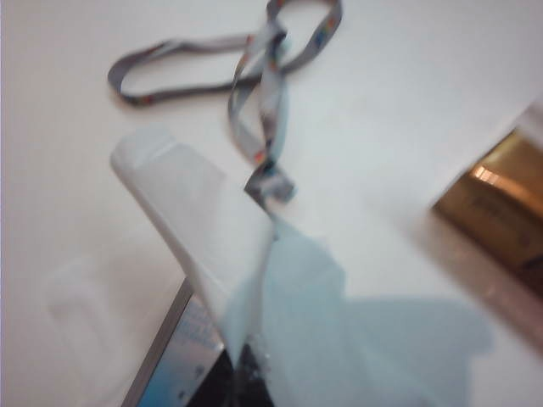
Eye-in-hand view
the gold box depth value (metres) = 0.186
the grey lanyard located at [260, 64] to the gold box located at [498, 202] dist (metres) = 0.179
